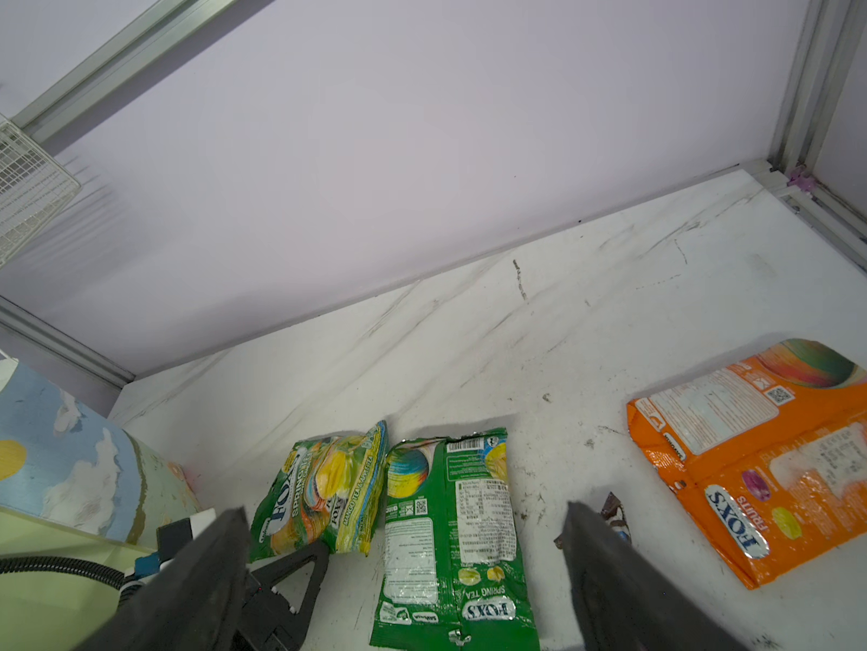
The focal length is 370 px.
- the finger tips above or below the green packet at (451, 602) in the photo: above
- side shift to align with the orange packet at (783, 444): right by 10.4 inches
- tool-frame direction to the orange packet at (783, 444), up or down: down
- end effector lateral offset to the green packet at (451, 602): right by 1.7 inches
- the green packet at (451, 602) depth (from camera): 11.5 inches
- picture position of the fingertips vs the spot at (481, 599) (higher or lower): higher
